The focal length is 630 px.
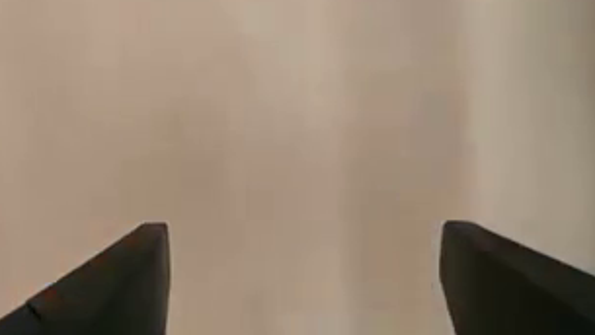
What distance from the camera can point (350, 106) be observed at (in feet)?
0.777

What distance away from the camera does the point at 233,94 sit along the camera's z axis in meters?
0.232

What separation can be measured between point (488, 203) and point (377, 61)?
6.8 cm

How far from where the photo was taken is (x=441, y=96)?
241 mm

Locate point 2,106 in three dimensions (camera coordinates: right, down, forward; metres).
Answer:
(-0.108, -0.022, 0.221)

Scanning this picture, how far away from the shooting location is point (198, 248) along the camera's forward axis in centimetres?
23.2

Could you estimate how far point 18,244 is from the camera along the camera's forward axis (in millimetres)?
224

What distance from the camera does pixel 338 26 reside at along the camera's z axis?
0.771ft

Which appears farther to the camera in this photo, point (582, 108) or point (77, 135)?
point (582, 108)

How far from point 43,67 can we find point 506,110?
17.3 cm

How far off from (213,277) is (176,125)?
5.8 cm

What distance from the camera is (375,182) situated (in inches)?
9.42

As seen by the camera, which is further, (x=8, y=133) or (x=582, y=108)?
(x=582, y=108)

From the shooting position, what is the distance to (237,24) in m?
0.231

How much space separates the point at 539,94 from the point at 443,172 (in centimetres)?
4.7

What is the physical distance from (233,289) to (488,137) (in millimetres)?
111

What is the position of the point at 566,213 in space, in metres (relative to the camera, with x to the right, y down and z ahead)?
(0.101, 0.017, 0.249)

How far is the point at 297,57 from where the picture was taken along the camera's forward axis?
0.234m

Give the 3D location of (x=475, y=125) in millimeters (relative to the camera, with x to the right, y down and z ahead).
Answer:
(66, -16, 243)

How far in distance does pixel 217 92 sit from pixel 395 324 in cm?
10.9
